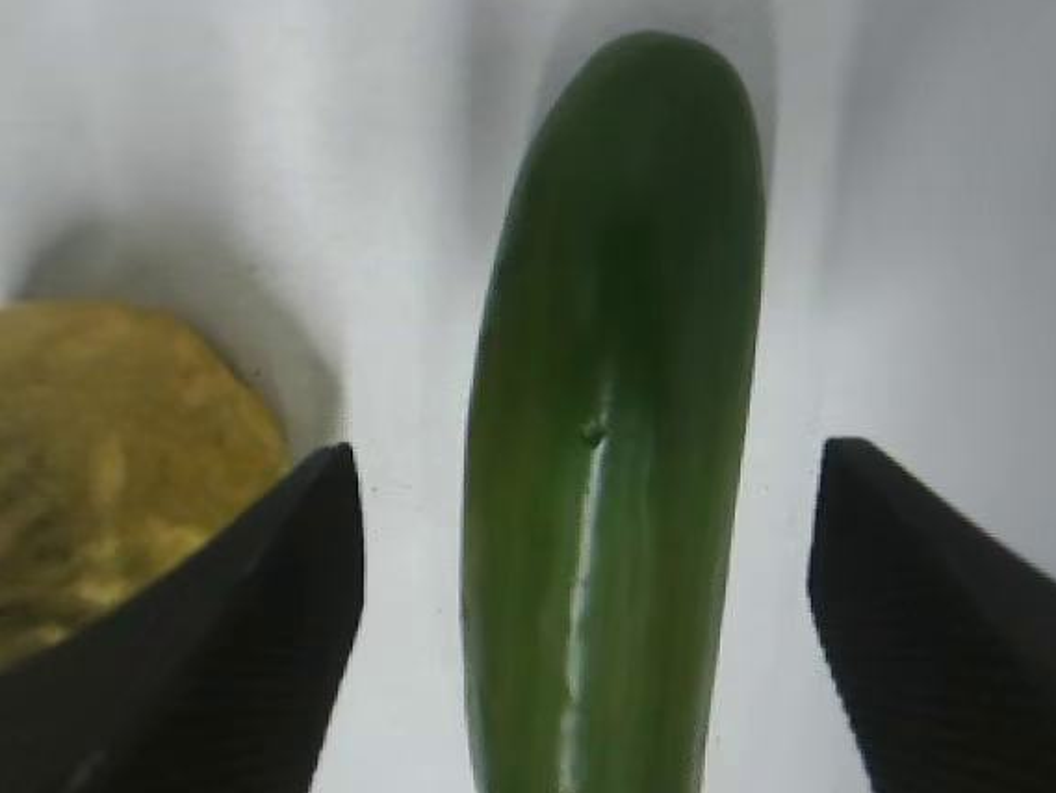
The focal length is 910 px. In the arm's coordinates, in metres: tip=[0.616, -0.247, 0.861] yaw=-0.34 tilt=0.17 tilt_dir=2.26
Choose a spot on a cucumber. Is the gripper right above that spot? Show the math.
Cucumber: at (620, 387)
Going straight down, the gripper lands at: (598, 454)
Gap right in the image ≈ 0.003 m
Gap up in the image ≈ 0.010 m
Image right, in the arm's axes = (cos(yaw), sin(yaw)) = (cos(-0.34), sin(-0.34)) = (0.943, -0.333)
Image up, in the arm's axes = (-sin(yaw), cos(yaw)) = (0.333, 0.943)
Move = gap right · image right + gap up · image up = 0.003 · (0.943, -0.333) + 0.010 · (0.333, 0.943) = (0.006, 0.008) m
New position = tip + move = (0.616, -0.247) + (0.006, 0.008) = (0.622, -0.239) m
Distance to move = √(0.006² + 0.008²) = 0.010 m
Lined up (within 0.02 m)? 0.010 < 0.02, so yes
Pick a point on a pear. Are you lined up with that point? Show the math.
Pear: at (108, 444)
Going straight down, the gripper lands at: (598, 454)
Gap right in the image ≈ -0.076 m
Gap up in the image ≈ -0.002 m
Image right, in the arm's axes = (cos(yaw), sin(yaw)) = (cos(-0.34), sin(-0.34)) = (0.943, -0.333)
Image up, in the arm's axes = (-sin(yaw), cos(yaw)) = (0.333, 0.943)
Move = gap right · image right + gap up · image up = -0.076 · (0.943, -0.333) + (-0.002) · (0.333, 0.943) = (-0.072, 0.023) m
New position = tip + move = (0.616, -0.247) + (-0.072, 0.023) = (0.544, -0.224) m
Distance to move = √((-0.072)² + 0.023²) = 0.076 m
Lined up (within 0.02 m)? 0.076 ≥ 0.02, so no
